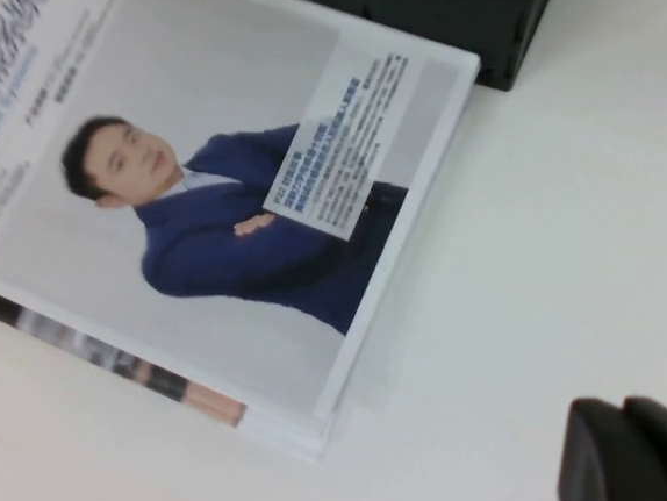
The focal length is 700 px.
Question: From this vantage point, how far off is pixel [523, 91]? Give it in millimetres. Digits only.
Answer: 390

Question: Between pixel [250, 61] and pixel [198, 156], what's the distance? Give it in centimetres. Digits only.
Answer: 6.1

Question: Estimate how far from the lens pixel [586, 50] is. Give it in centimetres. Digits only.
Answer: 39.0

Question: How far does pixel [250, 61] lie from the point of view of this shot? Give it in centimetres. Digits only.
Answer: 39.7

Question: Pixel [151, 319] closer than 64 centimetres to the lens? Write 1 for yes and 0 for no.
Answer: 1

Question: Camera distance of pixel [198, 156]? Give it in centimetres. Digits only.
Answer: 39.2

